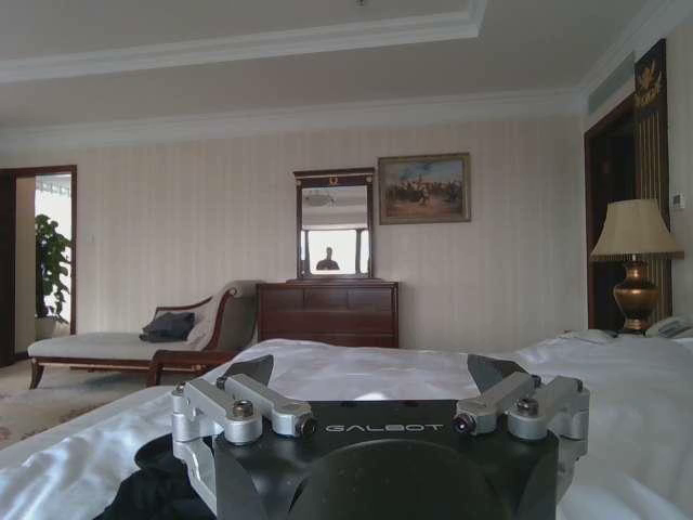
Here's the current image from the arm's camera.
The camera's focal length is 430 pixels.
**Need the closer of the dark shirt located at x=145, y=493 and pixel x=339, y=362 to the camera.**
The dark shirt located at x=145, y=493.

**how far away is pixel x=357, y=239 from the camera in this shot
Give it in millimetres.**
3840mm.

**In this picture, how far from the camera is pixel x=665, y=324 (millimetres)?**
2029mm.

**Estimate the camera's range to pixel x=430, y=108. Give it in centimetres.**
379.5cm.

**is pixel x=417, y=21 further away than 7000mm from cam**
No.

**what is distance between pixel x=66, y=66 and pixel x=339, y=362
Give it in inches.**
131.3in.

